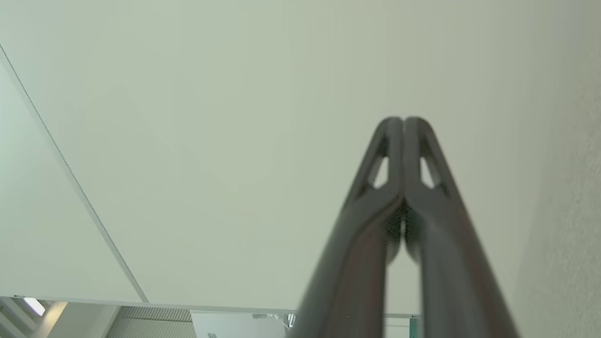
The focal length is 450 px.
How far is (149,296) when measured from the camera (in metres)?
1.520

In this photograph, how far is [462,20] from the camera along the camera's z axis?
2.140 feet

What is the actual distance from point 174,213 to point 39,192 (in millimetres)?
355

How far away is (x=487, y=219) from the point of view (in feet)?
3.084

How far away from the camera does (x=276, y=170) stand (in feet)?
3.310

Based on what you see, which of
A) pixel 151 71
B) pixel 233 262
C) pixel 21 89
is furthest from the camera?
pixel 233 262

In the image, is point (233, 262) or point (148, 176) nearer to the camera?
point (148, 176)

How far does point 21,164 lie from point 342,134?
2.660ft

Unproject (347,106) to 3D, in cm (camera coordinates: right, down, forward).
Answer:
(8.6, -11.8, 83.8)

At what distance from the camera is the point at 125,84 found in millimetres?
956

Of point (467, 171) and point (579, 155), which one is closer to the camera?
point (579, 155)

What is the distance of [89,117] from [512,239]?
0.959 meters

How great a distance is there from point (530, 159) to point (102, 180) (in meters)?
0.978

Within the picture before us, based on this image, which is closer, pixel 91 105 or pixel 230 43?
pixel 230 43

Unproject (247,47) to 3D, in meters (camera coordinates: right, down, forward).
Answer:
(-0.094, -0.216, 0.811)

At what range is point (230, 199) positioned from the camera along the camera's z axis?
1118 mm

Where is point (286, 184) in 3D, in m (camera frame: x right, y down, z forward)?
(-0.026, 0.032, 1.032)

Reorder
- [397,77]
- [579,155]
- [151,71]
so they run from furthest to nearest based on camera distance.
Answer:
[151,71] > [397,77] > [579,155]

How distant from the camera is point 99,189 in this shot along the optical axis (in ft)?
4.005

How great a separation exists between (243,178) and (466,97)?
0.535 meters

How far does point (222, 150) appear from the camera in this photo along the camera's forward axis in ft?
3.321

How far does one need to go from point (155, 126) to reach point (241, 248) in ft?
1.299

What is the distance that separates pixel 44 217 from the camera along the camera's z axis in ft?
4.488
